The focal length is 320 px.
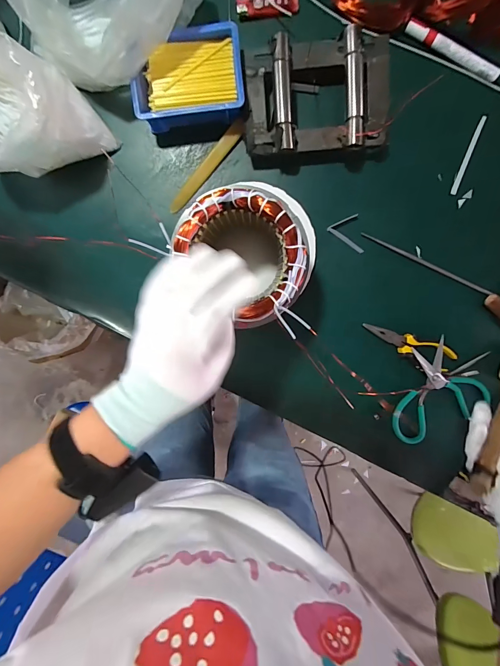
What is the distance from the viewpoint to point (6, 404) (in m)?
1.42

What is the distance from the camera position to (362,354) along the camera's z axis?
53.1 cm

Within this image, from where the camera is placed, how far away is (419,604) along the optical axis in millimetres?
1475

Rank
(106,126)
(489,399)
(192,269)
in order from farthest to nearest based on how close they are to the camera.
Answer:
(489,399) > (106,126) > (192,269)

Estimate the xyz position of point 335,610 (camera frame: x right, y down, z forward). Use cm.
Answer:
(6.1, 19.7, 22.9)

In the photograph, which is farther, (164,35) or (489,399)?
(489,399)

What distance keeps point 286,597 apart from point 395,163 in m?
0.54

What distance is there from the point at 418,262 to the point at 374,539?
1.53 meters

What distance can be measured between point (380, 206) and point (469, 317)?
0.23m

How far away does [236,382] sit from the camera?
0.65 m

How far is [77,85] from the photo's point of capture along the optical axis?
17.78 inches

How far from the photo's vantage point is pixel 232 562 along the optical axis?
0.827ft

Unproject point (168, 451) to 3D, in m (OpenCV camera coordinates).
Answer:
(-0.149, 0.219, 0.593)

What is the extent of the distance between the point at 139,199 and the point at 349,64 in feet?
1.12

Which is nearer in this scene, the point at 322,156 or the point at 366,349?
the point at 322,156

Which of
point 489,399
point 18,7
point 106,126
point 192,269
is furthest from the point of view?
point 489,399

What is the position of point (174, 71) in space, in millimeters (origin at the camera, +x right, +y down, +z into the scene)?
(-101, -348, 427)

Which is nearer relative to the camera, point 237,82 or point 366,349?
point 237,82

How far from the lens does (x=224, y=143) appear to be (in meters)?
0.48

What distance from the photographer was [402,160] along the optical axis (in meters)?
0.48

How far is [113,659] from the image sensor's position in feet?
0.55

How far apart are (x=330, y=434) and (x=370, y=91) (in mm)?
511

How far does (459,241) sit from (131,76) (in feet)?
1.72
